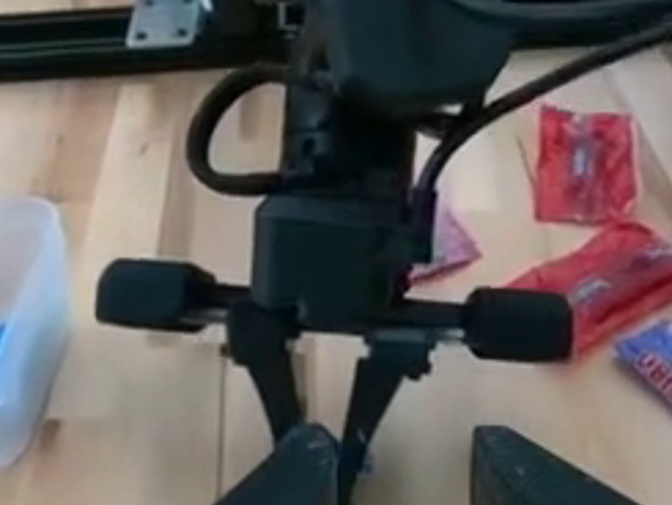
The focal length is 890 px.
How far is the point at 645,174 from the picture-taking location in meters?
0.550

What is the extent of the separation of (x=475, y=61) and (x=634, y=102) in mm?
370

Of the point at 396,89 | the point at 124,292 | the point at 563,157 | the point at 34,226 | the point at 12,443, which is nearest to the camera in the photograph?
the point at 396,89

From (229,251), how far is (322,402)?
0.124m

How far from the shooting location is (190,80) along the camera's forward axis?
658 millimetres

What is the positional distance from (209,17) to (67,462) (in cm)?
38.0

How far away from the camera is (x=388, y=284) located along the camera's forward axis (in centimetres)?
30.5

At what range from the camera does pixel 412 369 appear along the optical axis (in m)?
0.341

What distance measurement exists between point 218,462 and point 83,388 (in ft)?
0.278

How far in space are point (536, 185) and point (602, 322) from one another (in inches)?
4.75

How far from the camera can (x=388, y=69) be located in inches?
11.00

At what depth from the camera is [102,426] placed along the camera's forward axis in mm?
417

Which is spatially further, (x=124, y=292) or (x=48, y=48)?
(x=48, y=48)

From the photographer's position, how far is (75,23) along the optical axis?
696 mm

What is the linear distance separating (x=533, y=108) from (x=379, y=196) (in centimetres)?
32.6

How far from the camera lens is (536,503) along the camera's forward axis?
0.268 feet

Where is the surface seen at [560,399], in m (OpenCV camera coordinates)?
(0.107, 0.070, 0.420)

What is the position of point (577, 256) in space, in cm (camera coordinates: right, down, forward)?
(13.2, 0.3, 48.9)

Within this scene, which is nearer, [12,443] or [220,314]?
[220,314]

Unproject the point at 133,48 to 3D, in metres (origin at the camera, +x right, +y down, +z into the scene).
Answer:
(-0.148, -0.148, 0.656)

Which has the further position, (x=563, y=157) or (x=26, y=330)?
(x=563, y=157)

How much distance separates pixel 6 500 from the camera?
387mm

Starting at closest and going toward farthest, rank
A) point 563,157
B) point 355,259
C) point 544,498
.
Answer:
point 544,498 < point 355,259 < point 563,157
